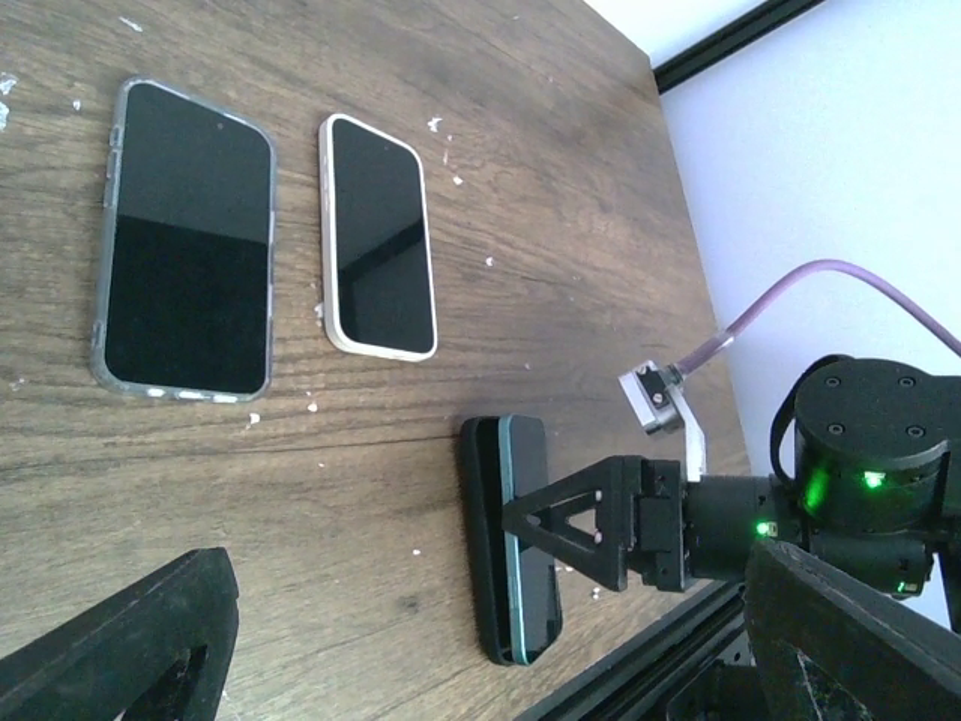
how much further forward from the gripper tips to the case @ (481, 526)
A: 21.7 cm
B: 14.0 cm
A
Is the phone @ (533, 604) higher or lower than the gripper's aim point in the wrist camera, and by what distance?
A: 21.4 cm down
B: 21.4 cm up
A
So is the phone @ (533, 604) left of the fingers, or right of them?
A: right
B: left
A
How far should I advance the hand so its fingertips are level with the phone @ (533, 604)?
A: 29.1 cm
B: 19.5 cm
B
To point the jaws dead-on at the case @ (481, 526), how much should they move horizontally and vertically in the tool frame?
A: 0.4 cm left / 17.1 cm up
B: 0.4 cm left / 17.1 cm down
B
